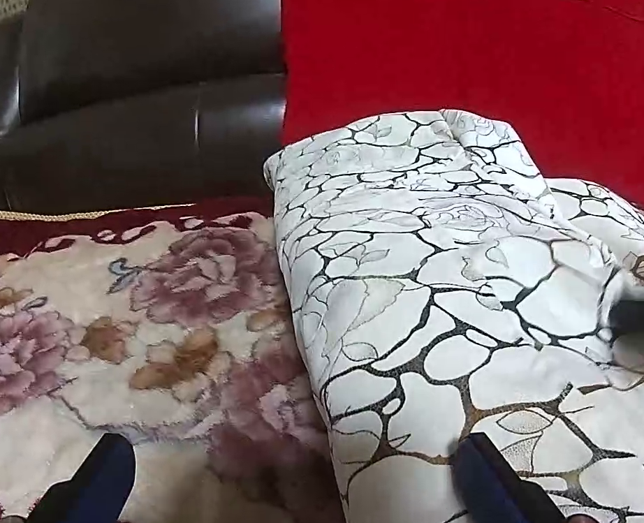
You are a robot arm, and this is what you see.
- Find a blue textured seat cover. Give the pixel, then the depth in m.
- I can't answer that: there isn't a blue textured seat cover in the photo.
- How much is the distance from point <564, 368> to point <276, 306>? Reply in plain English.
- Point <564, 368> and point <276, 306> sit about 0.213 m from each other.
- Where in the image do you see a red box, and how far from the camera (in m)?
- I'd need a view that shows the red box, and this one doesn't.
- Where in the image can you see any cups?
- I can't find the cups in this picture.
